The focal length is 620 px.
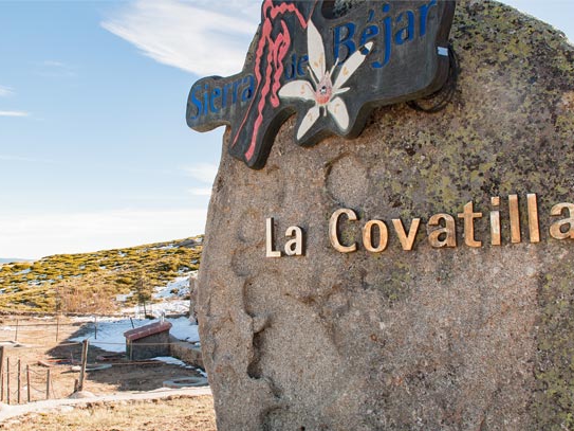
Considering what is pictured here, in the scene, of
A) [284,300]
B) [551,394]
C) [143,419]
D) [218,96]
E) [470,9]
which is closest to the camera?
[551,394]

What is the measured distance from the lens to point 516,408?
3.44 meters

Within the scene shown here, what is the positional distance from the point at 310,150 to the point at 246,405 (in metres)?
2.02

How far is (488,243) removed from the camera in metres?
3.58

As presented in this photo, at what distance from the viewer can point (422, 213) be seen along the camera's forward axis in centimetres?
390

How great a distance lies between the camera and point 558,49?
11.6ft

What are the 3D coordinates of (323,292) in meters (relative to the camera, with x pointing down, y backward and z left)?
(0.54, -4.38, -0.26)

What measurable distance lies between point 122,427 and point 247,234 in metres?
3.77

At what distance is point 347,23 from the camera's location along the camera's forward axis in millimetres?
4268

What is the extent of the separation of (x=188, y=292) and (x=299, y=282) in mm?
28044

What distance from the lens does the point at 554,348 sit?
3334 mm

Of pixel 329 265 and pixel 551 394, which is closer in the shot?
pixel 551 394

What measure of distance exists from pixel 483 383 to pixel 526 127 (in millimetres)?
1479

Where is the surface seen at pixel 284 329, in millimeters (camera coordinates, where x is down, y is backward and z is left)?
(859, -4664, 16)

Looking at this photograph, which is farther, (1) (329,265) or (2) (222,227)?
(2) (222,227)

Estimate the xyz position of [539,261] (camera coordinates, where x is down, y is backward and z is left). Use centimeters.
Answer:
(25, -340, -138)

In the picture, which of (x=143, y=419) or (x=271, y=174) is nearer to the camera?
(x=271, y=174)

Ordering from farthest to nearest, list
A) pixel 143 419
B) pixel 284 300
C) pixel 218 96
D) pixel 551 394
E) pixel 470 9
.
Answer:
pixel 143 419 > pixel 218 96 > pixel 284 300 > pixel 470 9 > pixel 551 394

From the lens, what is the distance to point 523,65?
142 inches

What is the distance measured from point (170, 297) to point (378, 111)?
28.8m

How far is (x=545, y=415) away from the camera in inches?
132

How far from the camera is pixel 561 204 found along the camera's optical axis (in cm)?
333

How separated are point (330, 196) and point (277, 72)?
1.12m
